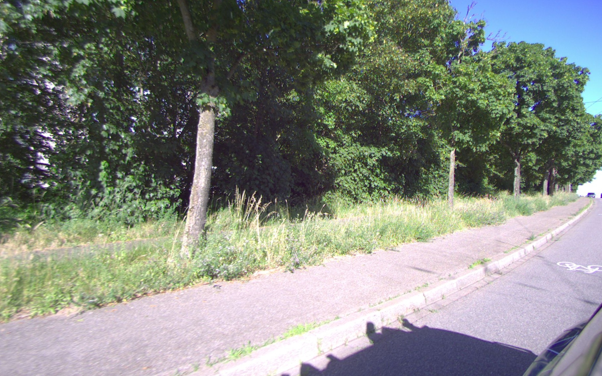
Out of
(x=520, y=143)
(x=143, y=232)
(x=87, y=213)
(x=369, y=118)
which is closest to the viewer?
(x=143, y=232)

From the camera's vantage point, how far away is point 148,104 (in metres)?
9.48

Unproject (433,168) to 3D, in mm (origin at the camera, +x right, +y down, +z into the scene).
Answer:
(9061, -1275, 22687)

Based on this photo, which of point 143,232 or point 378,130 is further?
point 378,130

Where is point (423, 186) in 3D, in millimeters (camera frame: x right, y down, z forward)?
(7703, -87, 20875)

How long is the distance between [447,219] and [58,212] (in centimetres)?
1084

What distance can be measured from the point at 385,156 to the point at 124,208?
12774mm

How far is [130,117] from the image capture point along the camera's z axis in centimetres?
948

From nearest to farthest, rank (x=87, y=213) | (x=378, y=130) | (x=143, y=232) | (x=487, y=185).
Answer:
(x=143, y=232) < (x=87, y=213) < (x=378, y=130) < (x=487, y=185)

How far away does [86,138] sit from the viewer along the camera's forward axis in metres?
8.36

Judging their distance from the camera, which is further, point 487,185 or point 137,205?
point 487,185

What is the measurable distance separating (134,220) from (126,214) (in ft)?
0.92

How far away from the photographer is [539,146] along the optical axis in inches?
909

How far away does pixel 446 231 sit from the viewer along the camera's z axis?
9486 millimetres

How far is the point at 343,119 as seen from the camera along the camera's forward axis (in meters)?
15.9

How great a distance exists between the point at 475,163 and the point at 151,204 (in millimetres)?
26367

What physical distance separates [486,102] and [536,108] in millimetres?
11150

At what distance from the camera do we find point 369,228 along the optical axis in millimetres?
8276

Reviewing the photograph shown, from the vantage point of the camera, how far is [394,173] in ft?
54.8

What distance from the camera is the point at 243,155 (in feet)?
38.2

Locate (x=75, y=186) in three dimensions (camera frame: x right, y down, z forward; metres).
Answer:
(-5.67, -0.05, 8.10)

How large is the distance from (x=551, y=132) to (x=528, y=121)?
7.16 ft

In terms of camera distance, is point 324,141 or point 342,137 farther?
point 342,137
